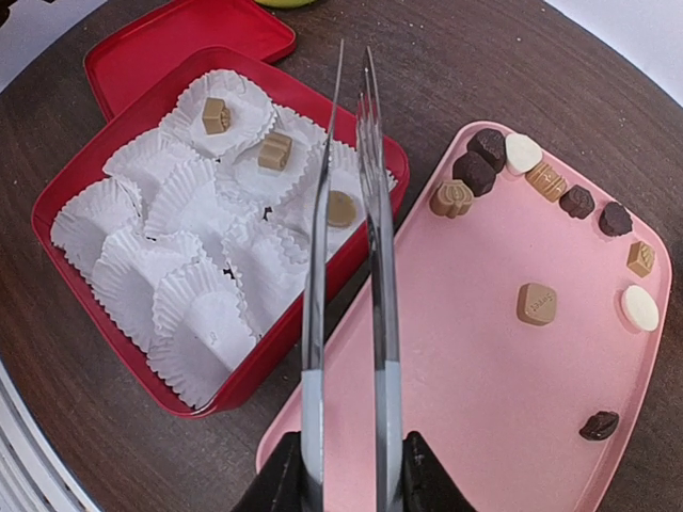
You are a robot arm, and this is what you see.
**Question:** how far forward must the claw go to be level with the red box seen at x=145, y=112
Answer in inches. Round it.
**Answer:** About 7 inches.

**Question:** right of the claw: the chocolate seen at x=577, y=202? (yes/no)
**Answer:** Yes.

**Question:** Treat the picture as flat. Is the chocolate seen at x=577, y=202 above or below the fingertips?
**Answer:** Above.

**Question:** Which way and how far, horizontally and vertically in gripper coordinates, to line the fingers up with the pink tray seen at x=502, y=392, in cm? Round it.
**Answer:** Right 10 centimetres, down 7 centimetres.

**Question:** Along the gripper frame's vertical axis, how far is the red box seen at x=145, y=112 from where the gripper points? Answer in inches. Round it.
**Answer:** Up 4 inches.

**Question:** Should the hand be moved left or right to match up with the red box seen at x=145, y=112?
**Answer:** Left.

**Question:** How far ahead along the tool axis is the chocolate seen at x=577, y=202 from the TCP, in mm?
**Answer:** About 166 millimetres.

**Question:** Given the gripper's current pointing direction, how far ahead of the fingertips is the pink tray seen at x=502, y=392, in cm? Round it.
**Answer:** About 9 centimetres.

